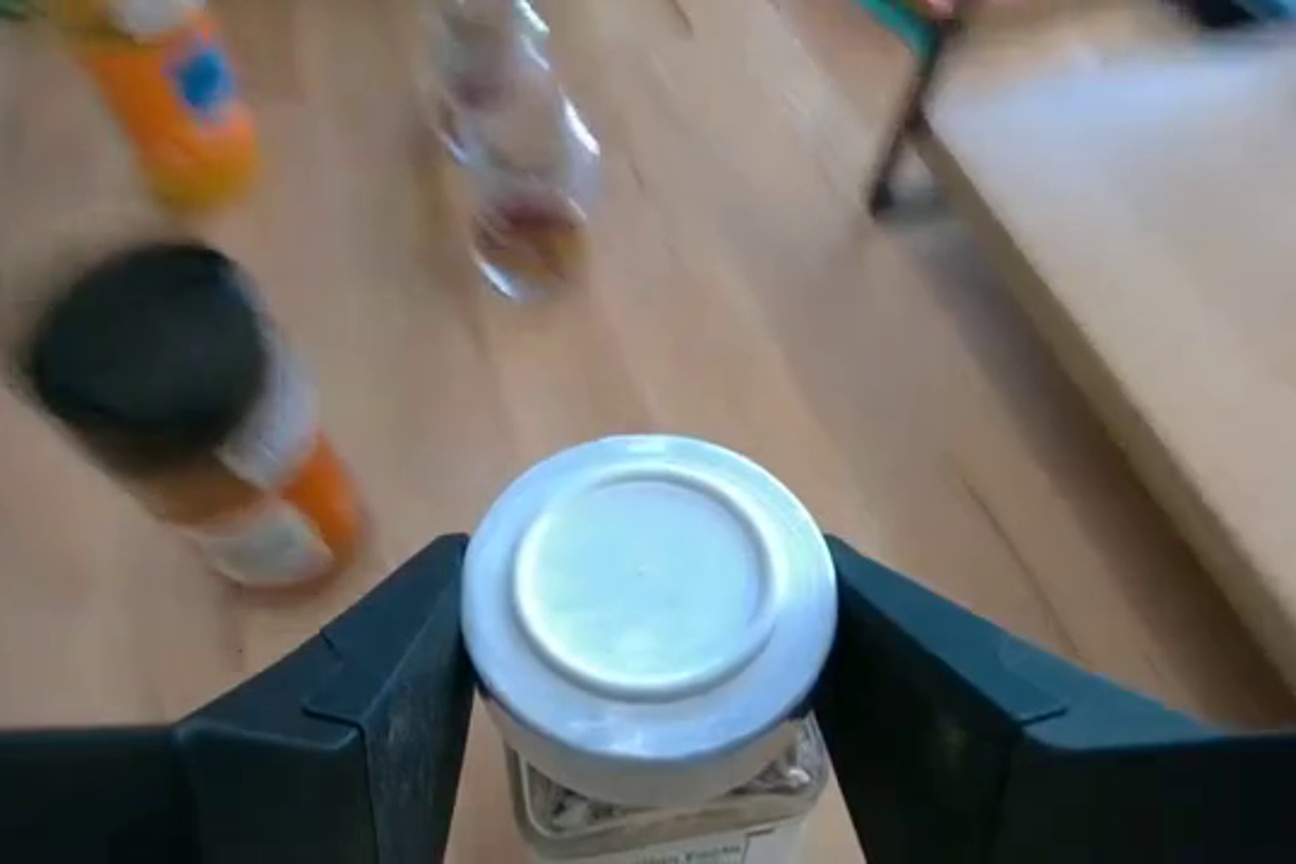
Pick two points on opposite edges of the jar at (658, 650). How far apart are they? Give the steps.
True size ~ 3.7 cm
Opposite edges: (469, 650), (829, 650)
Size in pixels = 829 - 469 = 360 px
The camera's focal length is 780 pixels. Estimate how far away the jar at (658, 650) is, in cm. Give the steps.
Distance from the camera = focal length * true size / size in pixels = 780 * 3.7 / 360 = 8.0 cm
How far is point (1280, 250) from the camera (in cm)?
23.1
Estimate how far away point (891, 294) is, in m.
0.278
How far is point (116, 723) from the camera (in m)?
0.203
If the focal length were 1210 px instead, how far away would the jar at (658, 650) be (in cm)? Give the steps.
Distance from the camera = focal length * true size / size in pixels = 1210 * 3.7 / 360 = 12.4 cm
